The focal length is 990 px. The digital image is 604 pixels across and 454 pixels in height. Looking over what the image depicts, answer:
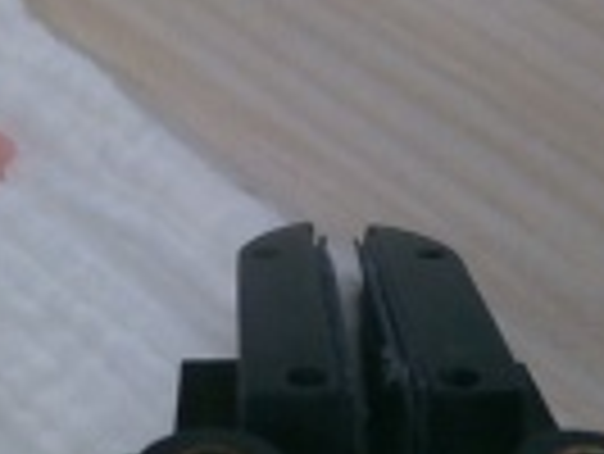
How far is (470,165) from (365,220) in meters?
0.016

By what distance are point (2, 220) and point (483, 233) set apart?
67mm

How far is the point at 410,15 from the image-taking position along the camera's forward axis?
5.94 inches

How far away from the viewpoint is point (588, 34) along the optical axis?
5.74 inches

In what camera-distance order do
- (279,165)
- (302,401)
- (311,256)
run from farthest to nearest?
1. (279,165)
2. (311,256)
3. (302,401)

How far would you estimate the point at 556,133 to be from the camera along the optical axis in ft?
0.451

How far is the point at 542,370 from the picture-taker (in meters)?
0.120

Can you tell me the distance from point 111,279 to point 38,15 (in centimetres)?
5.2

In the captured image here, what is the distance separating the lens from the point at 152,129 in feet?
0.473

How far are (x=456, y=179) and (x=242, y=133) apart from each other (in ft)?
0.102

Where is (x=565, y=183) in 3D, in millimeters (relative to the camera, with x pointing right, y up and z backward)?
(35, 6, -133)

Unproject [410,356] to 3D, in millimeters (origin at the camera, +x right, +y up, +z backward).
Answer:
(9, -10, -80)

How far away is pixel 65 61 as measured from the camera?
6.01 inches

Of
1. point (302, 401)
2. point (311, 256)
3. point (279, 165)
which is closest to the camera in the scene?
point (302, 401)

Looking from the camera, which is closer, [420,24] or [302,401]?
[302,401]

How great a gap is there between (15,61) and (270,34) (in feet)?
0.132

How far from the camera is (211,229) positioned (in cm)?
13.4

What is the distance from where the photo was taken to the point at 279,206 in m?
0.135

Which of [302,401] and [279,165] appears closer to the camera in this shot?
[302,401]

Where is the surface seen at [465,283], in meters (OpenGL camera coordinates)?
(0.015, -0.005, -0.091)

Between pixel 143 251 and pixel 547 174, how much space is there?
0.181 ft

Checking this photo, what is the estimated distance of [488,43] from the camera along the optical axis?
147 mm
